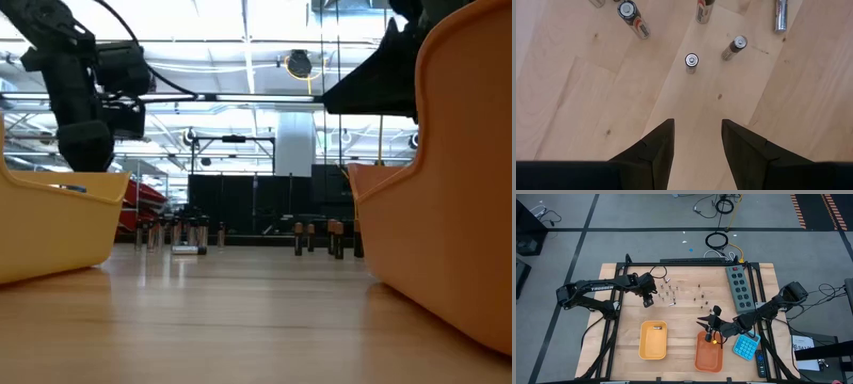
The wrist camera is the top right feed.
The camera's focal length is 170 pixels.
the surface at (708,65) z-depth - 16.7 centimeters.
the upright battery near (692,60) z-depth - 12.5 centimeters.
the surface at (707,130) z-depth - 16.7 centimeters.
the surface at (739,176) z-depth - 8.2 centimeters.
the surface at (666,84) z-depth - 16.8 centimeters.
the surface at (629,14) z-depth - 12.1 centimeters.
